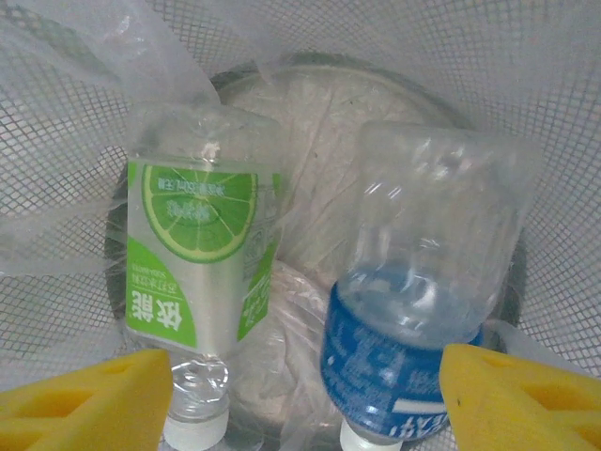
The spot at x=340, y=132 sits 18.1 centimetres from the camera.
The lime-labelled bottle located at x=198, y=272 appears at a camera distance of 14.5 centimetres.
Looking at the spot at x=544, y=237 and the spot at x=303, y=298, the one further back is the spot at x=303, y=298.
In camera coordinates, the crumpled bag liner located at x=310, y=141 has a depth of 18.3 centimetres.
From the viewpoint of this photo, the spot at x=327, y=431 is 20.9 centimetres away.
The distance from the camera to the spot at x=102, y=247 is 21.8 centimetres.
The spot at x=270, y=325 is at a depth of 20.2 centimetres.
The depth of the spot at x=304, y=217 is 19.0 centimetres.
